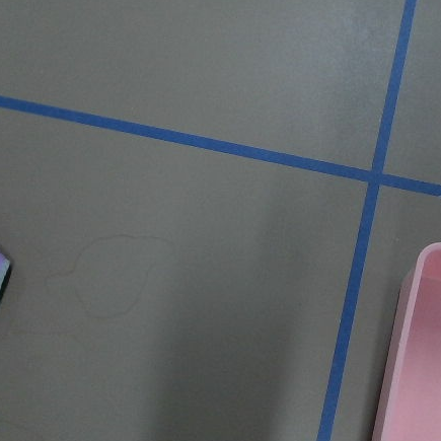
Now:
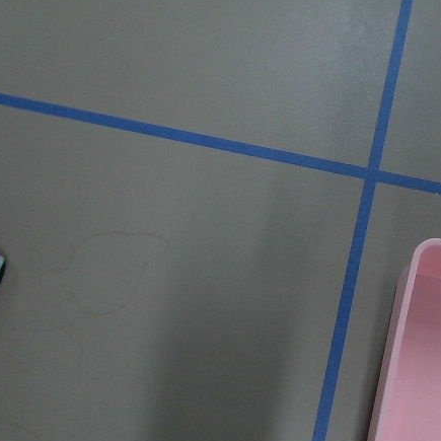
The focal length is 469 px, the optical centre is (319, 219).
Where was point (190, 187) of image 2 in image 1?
[194, 190]
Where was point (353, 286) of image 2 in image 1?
[356, 289]
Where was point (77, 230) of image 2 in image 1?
[82, 233]
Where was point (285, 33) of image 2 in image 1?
[288, 37]
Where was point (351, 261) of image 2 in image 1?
[354, 263]
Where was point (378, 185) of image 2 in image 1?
[382, 187]
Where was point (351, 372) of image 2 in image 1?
[355, 374]
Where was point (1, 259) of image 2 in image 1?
[7, 261]
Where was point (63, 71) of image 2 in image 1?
[67, 74]
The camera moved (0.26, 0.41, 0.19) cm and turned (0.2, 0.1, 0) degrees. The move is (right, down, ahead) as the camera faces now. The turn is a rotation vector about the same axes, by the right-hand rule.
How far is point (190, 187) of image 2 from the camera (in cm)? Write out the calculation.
Match in image 1: (194, 190)
Lens distortion: small
With the camera's turn undone = (194, 190) rotated by (-0.2, -0.1, 0) degrees = (193, 192)
Parallax in y = 192 − 187 = 5 px, too small to triangulate
Estimated depth ≈ 40.0 cm
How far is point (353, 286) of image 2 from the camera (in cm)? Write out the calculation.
Match in image 1: (356, 289)
Lens distortion: small
With the camera's turn undone = (356, 289) rotated by (-0.2, -0.1, 0) degrees = (355, 291)
Parallax in y = 291 − 286 = 5 px, too small to triangulate
Estimated depth ≈ 38.4 cm
